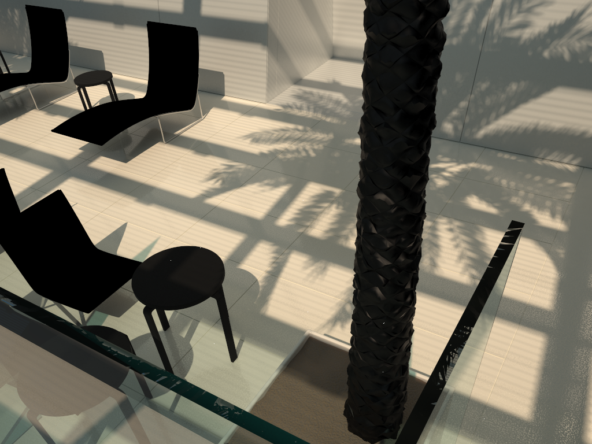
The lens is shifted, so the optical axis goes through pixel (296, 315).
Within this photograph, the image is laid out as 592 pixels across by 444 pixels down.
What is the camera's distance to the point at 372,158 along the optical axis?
170cm

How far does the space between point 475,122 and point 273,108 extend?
9.60 ft

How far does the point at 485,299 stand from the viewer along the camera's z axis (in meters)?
0.68

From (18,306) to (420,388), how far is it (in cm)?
260

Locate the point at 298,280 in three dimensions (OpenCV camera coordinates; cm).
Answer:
(2, -33, 473)

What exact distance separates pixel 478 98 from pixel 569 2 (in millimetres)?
1226

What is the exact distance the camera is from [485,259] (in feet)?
15.7

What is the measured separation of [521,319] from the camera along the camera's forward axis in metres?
4.23

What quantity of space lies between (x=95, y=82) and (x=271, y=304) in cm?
500

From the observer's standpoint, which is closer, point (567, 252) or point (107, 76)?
point (567, 252)

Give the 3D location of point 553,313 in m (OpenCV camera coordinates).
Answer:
(2.17, -0.02, 4.25)

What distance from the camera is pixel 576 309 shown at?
14.0 ft

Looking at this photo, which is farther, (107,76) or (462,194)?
(107,76)

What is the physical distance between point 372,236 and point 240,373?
2336 millimetres

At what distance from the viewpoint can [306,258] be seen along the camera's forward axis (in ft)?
16.3

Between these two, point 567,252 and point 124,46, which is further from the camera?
point 124,46

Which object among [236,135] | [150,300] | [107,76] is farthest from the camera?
[107,76]

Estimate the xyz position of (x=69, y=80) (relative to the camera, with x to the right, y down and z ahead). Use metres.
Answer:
(-3.96, -4.13, 8.82)

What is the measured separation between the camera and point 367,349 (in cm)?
233

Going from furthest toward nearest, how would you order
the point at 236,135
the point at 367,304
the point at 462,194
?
the point at 236,135 > the point at 462,194 > the point at 367,304

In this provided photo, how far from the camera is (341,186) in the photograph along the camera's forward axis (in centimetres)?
585

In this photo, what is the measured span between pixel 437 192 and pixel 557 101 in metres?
1.69

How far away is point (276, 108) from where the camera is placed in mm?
7461
